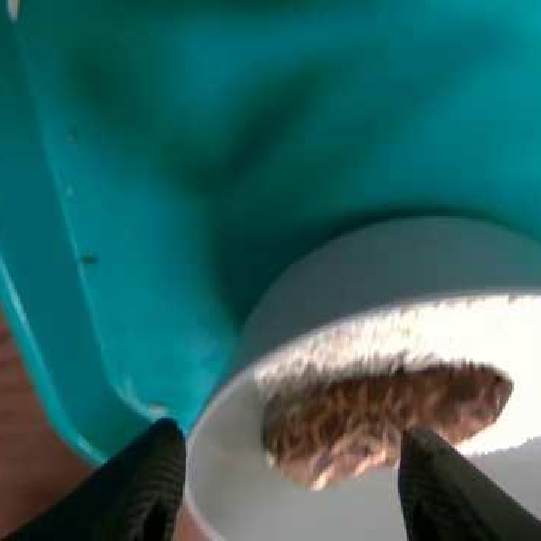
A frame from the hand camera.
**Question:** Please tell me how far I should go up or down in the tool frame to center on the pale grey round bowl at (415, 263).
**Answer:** 3.2 cm up

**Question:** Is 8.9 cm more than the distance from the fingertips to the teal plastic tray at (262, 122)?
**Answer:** yes

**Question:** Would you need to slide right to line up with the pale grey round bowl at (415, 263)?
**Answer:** yes

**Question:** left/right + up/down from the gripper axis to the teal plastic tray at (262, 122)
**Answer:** 0.6 cm left / 5.4 cm up

